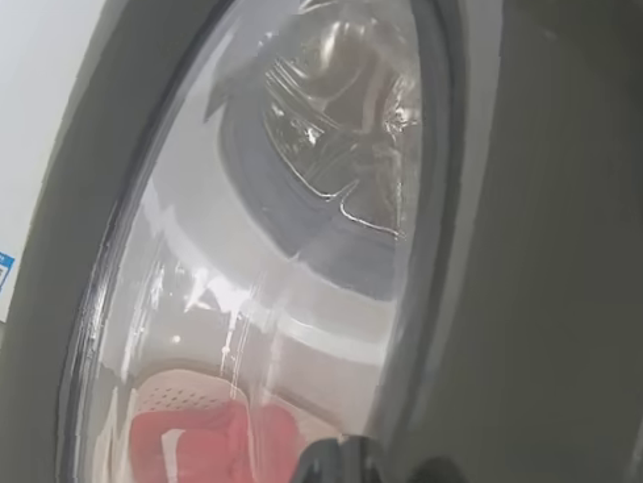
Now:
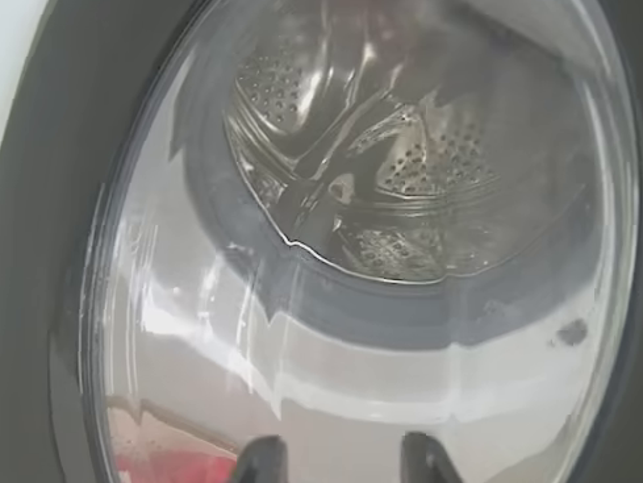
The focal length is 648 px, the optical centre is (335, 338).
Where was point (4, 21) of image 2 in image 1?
[43, 43]
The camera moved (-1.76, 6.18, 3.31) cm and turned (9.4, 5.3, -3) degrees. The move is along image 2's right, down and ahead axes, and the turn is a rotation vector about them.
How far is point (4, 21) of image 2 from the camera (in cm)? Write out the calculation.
Match in image 1: (43, 43)
Lens distortion: small
Corrected for the turn = (43, 43) rotated by (-9.4, -5.3, 3) degrees = (1, 138)
Shift in y = 138 - 21 = 117 px
Pixels from centre = 138 - 338 = -200 px
Depth = (focal length * move down - pixels from centre * move ahead) / shift = (648 * 6.18 - (-200) * 3.31) / 117 = (4004.64 - (-662)) / 117 = 4666.64 / 117 = 39.9 cm
